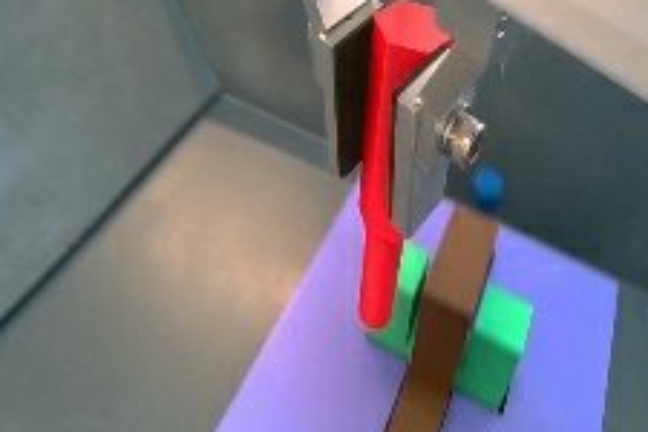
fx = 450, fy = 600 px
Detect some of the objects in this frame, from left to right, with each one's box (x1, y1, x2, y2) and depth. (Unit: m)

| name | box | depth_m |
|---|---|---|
| green block | [369, 242, 429, 360] | 0.312 |
| green block | [455, 285, 533, 409] | 0.270 |

